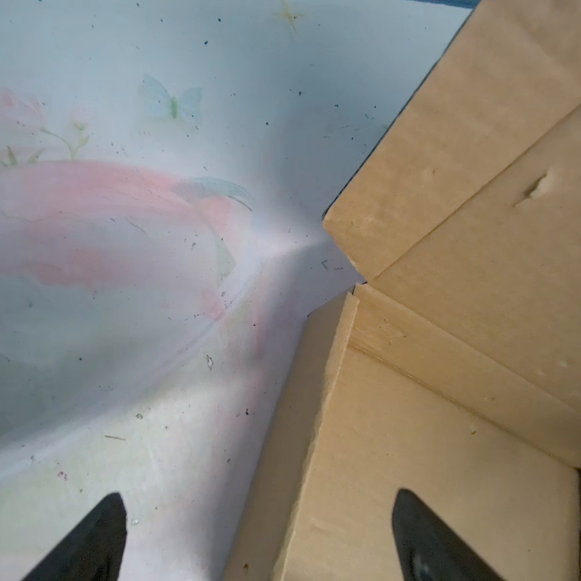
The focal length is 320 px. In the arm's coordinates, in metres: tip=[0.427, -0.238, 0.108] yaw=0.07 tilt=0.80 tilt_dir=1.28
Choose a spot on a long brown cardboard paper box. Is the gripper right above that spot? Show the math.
Long brown cardboard paper box: pixel (525, 354)
Going straight down, the gripper lands at: (192, 461)
Gap right in the picture ≈ 0.168 m
Gap up in the picture ≈ 0.053 m
Picture right, in the arm's axes = (cos(yaw), sin(yaw)) = (cos(0.07), sin(0.07)) = (0.998, 0.070)
Picture up, in the arm's axes = (-sin(yaw), cos(yaw)) = (-0.070, 0.998)
Move = gap right · picture right + gap up · picture up = 0.168 · (0.998, 0.070) + 0.053 · (-0.070, 0.998) = (0.164, 0.065) m
New position = tip + move = (0.427, -0.238) + (0.164, 0.065) = (0.591, -0.173) m
Distance to move = √(0.164² + 0.065²) = 0.176 m
Lined up (within 0.02 m)? 0.176 ≥ 0.02, so no
